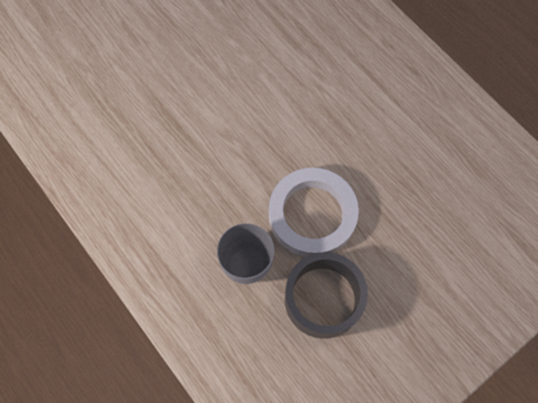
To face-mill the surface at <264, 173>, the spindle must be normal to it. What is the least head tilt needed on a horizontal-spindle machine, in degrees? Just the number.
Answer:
90
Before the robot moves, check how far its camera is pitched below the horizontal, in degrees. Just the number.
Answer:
71
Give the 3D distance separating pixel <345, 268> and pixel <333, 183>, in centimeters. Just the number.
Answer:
11
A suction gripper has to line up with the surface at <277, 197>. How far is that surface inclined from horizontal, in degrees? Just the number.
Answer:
0
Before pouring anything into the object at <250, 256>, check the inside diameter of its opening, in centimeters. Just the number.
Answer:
6
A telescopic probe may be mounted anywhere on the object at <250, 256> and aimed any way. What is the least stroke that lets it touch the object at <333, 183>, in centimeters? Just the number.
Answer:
2
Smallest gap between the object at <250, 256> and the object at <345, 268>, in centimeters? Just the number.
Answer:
2
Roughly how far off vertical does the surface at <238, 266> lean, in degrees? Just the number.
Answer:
90
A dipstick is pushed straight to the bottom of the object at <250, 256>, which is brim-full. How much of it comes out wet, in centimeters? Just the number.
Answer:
7
